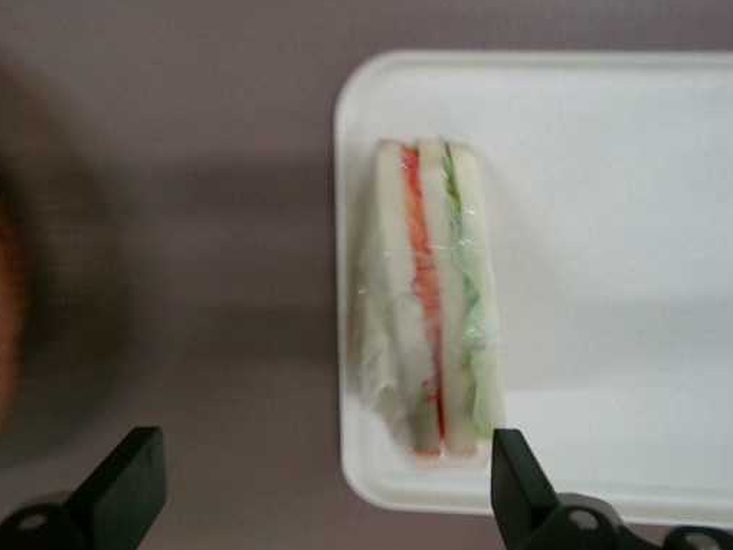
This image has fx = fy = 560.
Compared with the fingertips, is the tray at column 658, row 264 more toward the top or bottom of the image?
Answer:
Top.
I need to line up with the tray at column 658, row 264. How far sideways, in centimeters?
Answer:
Right 16.4 cm.
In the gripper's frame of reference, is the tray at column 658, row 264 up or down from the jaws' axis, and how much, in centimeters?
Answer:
Up 2.6 cm.
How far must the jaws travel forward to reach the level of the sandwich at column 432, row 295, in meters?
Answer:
0.085 m.
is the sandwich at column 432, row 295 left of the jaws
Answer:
No.
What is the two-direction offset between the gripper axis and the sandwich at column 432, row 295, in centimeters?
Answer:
Right 3.8 cm, up 2.2 cm.
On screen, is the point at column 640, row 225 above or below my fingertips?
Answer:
Above.
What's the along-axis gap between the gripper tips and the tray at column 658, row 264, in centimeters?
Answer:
13.7 cm.
